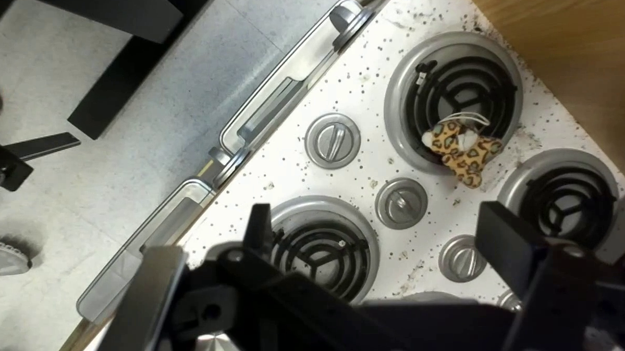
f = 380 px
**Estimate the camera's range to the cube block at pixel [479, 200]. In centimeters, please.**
I can't tell, because I don't see any cube block.

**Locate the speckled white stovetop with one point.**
[358, 88]

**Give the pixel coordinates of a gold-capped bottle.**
This image doesn't seem to have a gold-capped bottle in it.

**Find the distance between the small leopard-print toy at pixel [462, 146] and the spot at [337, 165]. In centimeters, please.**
about 11.3 centimeters

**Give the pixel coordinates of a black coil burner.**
[453, 91]

